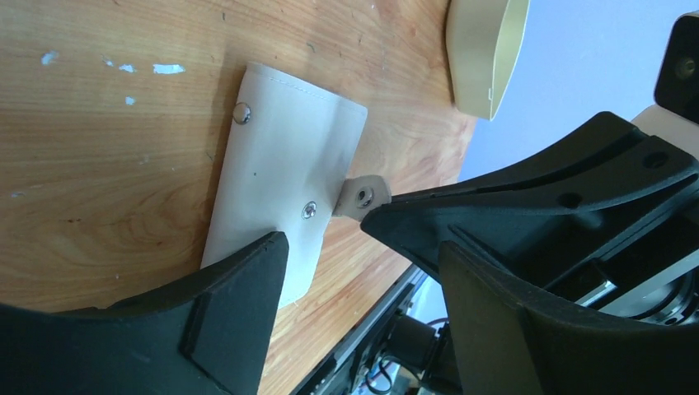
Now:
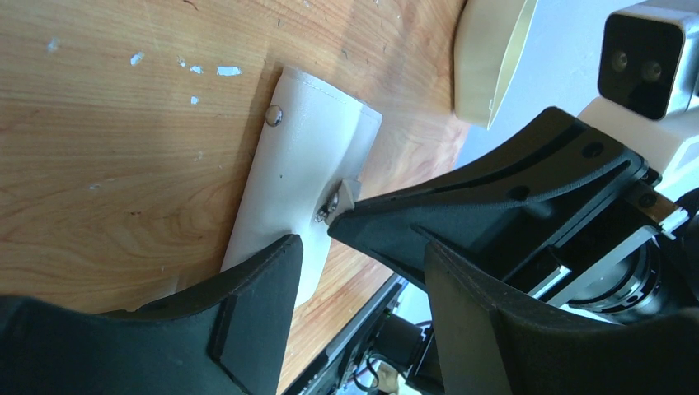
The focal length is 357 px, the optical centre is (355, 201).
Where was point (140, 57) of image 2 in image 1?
[53, 56]
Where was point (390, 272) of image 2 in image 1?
[400, 273]
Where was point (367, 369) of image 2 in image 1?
[380, 372]
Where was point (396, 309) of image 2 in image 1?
[409, 310]
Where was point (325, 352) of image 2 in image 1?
[333, 356]
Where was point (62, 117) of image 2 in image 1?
out of view
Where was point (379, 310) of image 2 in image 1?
[390, 311]
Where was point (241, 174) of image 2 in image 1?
[200, 177]
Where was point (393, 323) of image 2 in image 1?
[405, 324]
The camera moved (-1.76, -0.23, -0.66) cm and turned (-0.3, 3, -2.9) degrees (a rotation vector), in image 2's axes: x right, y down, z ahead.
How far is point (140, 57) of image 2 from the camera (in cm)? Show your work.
Match in image 1: (53, 56)
Lens distortion: small
Corrected for the turn = (53, 56) rotated by (0.3, -3, 2.9) degrees = (27, 31)
Disparity in x = 27 − 140 = -113 px
Pixels from centre = 27 − 355 = -328 px
Depth = (focal length × move right − pixels from centre × move ahead) ÷ disparity = (357 × (-1.76) − (-328) × (-0.66)) ÷ (-113) = (-628.32 − 216.48) ÷ (-113) = -844.8 ÷ (-113) = 7.5 cm
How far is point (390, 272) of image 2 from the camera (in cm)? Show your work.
Match in image 1: (400, 273)
Lens distortion: small
Corrected for the turn = (400, 273) rotated by (0.3, -3, 2.9) degrees = (377, 272)
Disparity in x = 377 − 390 = -13 px
Pixels from centre = 377 − 355 = 22 px
Depth = (focal length × move right − pixels from centre × move ahead) ÷ disparity = (357 × (-1.76) − 22 × (-0.66)) ÷ (-13) = (-628.32 − (-14.52)) ÷ (-13) = -613.8 ÷ (-13) = 47.2 cm
